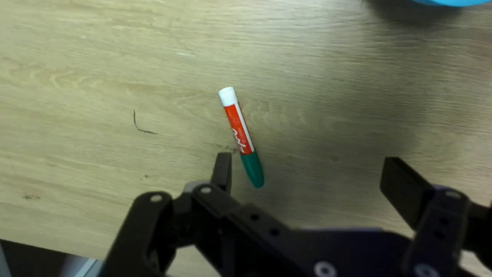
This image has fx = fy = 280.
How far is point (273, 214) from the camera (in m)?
0.386
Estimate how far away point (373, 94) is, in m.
0.302
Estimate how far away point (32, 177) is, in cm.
41.5
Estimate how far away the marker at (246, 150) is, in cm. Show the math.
Physical span ≈ 13.4 cm
Endpoints: (224, 87), (260, 187)
Apparent span = √((260 − 224)² + (187 − 87)²) = 106 px
Distance = focal length × physical span / apparent span = 280 × 13.4 / 106 = 35.4 cm
